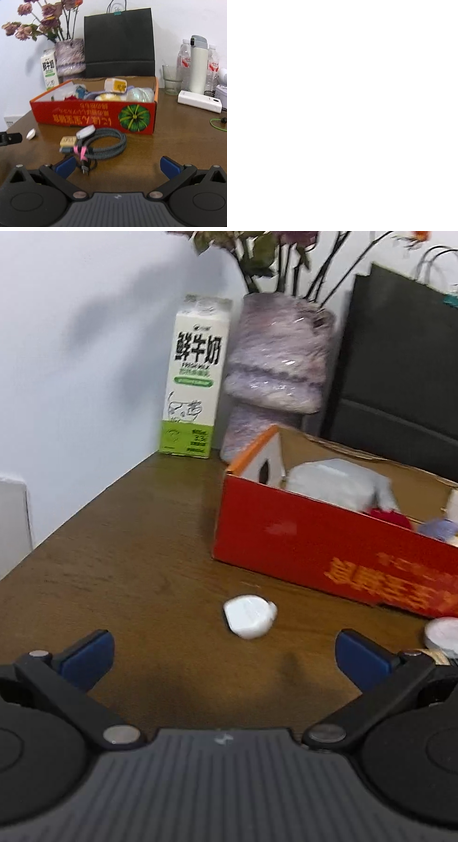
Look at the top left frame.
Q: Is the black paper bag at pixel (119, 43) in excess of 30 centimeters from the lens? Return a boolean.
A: true
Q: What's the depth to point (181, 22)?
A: 40.0 centimeters
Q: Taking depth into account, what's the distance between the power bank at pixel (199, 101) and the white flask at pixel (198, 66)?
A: 12.6 centimeters
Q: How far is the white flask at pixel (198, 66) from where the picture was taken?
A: 34.6 centimeters
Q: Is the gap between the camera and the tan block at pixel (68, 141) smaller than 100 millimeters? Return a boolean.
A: false
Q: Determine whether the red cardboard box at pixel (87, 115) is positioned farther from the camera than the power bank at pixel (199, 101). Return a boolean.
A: false
